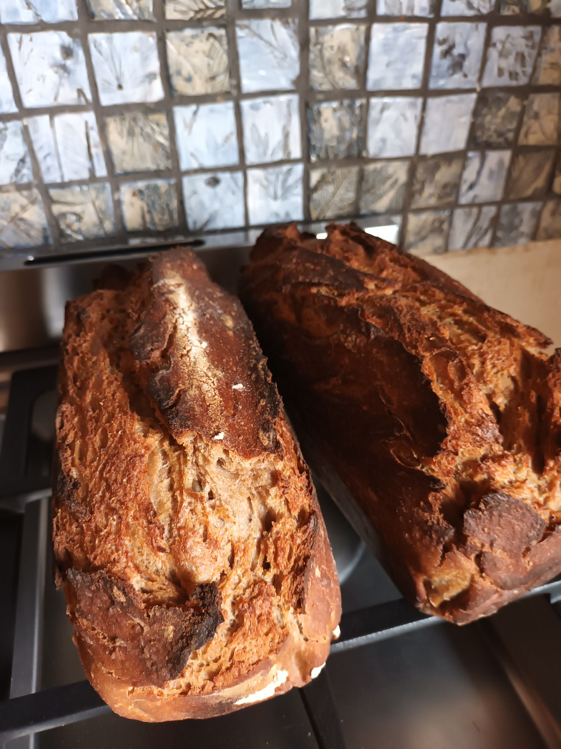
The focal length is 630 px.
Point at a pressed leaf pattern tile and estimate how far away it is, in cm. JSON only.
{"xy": [198, 61], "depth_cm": 41.9}
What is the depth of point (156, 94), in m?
0.42
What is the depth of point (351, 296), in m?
0.35
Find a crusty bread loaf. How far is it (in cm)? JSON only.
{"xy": [184, 504], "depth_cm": 28.5}
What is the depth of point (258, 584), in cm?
28.1
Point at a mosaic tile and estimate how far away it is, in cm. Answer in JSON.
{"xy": [49, 69], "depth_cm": 40.0}
